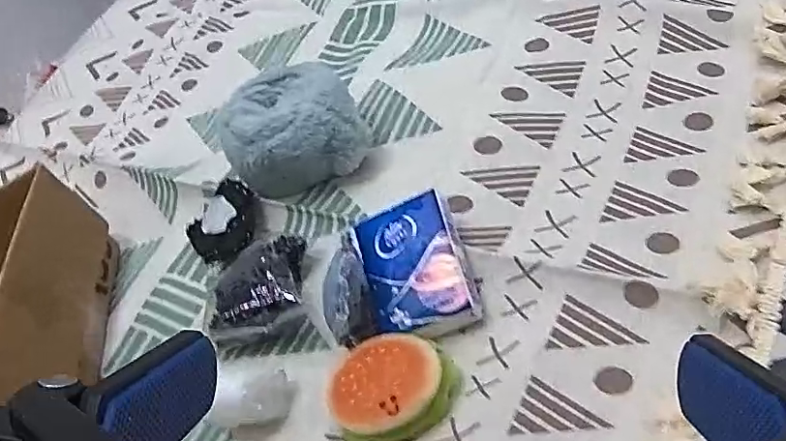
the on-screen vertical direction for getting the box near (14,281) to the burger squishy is down
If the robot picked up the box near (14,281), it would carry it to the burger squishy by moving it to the right in the frame.
